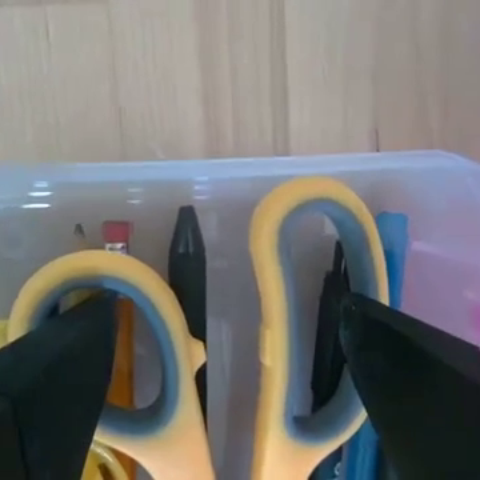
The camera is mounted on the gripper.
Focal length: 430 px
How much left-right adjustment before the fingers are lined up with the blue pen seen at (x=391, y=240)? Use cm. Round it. Estimate: 4 cm to the right.
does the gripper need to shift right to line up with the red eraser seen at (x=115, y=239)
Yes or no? no
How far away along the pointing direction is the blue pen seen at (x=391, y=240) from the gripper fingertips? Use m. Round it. Roughly 0.01 m ahead of the tips.
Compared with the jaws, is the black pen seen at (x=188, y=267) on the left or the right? Left!
